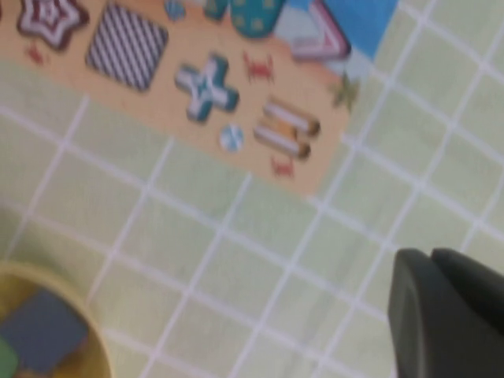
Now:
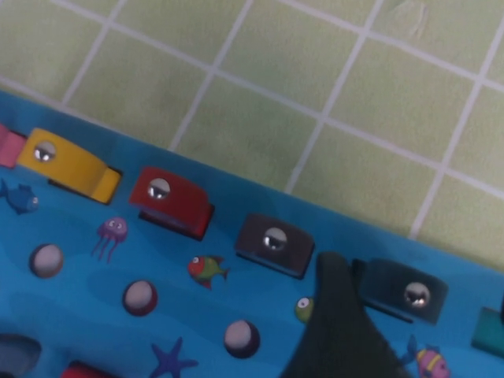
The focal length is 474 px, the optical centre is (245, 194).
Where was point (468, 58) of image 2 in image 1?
out of view
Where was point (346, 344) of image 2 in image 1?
on the gripper
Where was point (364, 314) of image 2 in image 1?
on the gripper
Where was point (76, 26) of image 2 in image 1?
out of view
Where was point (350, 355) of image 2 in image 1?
on the gripper
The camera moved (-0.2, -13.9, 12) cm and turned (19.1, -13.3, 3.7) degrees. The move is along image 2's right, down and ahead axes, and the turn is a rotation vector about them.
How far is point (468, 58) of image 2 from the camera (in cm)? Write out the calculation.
Same point in image 1: out of view, so can't triangulate
Depth ≈ 19.4 cm
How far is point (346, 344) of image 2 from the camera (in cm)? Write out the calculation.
Same point in image 1: it moves with the camera, so can't triangulate
Depth ≈ 7.2 cm
